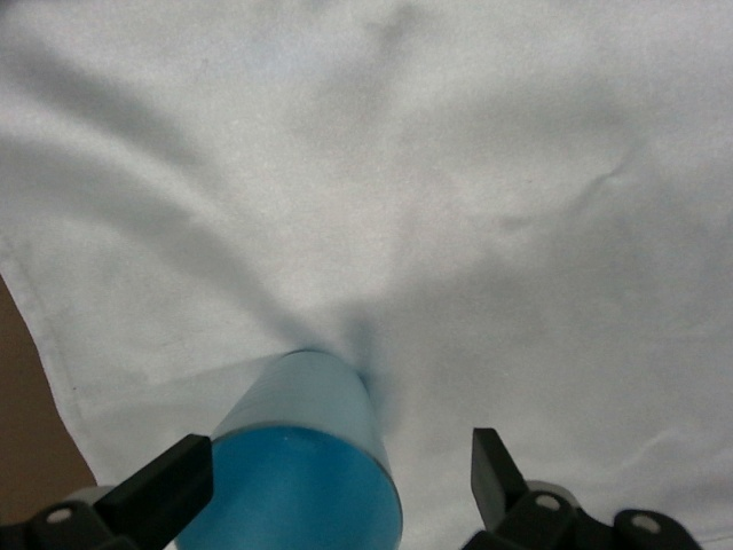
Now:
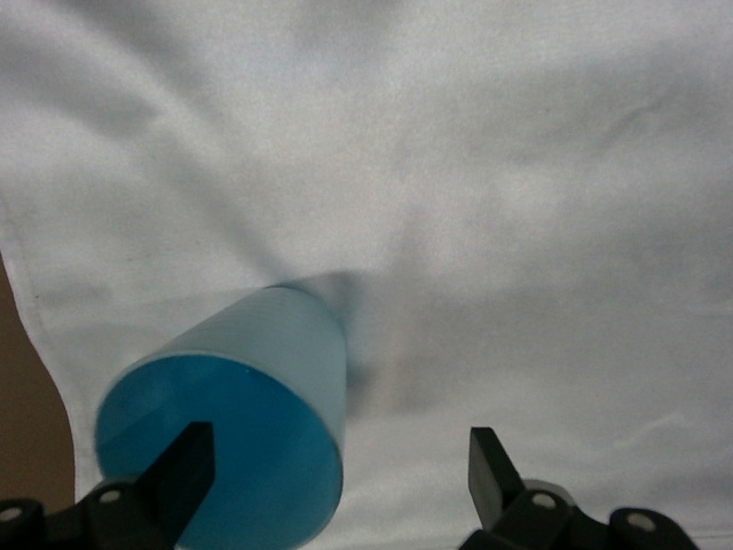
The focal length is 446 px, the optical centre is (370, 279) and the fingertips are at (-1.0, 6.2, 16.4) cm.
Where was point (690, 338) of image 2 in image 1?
[673, 361]
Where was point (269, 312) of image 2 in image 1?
[300, 373]
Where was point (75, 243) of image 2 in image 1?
[110, 334]
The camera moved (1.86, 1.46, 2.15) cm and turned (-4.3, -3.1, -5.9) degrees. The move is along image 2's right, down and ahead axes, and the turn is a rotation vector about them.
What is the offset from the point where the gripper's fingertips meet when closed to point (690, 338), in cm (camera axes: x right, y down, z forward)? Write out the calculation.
Match in image 1: (673, 361)
Lens distortion: small
Corrected for the turn = (673, 361) rotated by (4.3, 3.1, 5.9) degrees = (696, 362)
Parallax in y = 362 − 338 = 24 px
Pixels from centre = 362 − 279 = 83 px
Depth = (focal length × move down − pixels from centre × move ahead) / parallax = (446 × 1.46 − 83 × 2.15) / 24 = (651.16 − 178.45) / 24 = 472.71 / 24 = 19.7 cm
Right of the camera ≈ 14.3 cm
Down from the camera ≈ 2.6 cm
From the fingertips = (right, down, depth) − fingertips = (14.3, 2.6, 19.7) − (-1.0, 6.2, 16.4) = (15.3, -3.6, 3.3) cm
Is that point where the fingertips would close? no
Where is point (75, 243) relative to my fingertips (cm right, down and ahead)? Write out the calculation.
Match in image 1: (110, 334)
Lens distortion: small
Corrected for the turn = (110, 334) rotated by (4.3, 3.1, 5.9) degrees = (140, 274)
Parallax in x = 140 − 75 = 65 px
Pixels from centre = 140 − 370 = -230 px
Depth = (focal length × move right − pixels from centre × move ahead) / parallax = (446 × 1.86 − (-230) × 2.15) / 65 = (829.56 − (-494.5)) / 65 = 1324.06 / 65 = 20.4 cm
Right of the camera ≈ -13.7 cm
Down from the camera ≈ -1.7 cm
From the fingertips = (right, down, depth) − fingertips = (-13.7, -1.7, 20.4) − (-1.0, 6.2, 16.4) = (-12.7, -7.9, 4.0) cm
Is that point where the fingertips would close? no
